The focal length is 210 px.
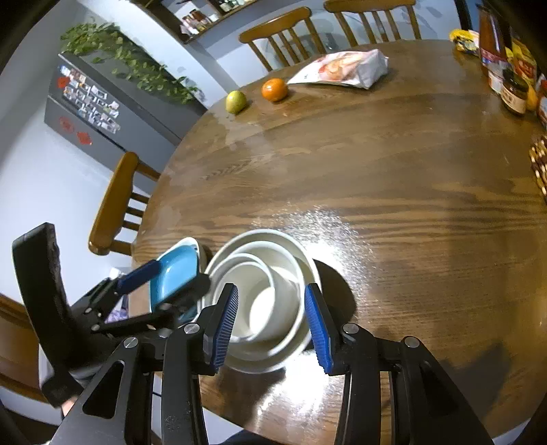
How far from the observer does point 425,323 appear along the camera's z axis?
146 mm

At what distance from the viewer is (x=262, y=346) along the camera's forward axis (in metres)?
0.170

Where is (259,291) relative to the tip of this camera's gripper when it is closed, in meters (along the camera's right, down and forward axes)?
(-0.014, 0.027, 0.102)

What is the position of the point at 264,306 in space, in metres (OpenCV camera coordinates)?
(-0.008, 0.079, 0.225)

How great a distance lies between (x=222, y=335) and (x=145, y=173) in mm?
832

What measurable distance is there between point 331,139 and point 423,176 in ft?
0.498

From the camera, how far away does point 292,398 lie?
177 mm

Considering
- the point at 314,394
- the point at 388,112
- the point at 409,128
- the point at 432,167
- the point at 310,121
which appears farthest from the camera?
the point at 310,121

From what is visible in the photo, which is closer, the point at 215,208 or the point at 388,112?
the point at 388,112

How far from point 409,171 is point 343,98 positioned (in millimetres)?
211

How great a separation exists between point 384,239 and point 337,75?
319 mm

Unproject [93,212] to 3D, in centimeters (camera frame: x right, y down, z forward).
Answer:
(-155.0, -19.1, 134.4)

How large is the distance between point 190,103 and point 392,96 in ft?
4.794

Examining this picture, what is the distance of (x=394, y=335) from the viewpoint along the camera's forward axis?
0.158 meters

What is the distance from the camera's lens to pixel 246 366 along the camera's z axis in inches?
6.39

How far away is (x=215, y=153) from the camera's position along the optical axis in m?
0.461

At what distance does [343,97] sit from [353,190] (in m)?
0.222

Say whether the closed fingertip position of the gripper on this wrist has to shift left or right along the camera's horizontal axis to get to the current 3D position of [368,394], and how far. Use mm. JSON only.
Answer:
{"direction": "right", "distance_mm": 29}

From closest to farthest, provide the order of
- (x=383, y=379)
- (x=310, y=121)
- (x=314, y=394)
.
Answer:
(x=383, y=379), (x=314, y=394), (x=310, y=121)

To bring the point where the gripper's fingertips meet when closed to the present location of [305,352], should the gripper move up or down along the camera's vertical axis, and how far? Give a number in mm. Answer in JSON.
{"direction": "down", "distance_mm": 87}

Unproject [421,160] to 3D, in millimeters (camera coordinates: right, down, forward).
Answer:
(188, -93, 205)

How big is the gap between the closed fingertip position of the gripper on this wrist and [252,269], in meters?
0.084

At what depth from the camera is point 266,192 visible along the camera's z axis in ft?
1.044

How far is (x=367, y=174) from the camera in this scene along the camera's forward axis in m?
0.240

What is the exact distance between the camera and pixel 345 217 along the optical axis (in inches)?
9.24

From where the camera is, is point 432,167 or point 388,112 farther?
point 388,112

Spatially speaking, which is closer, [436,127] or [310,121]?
[436,127]
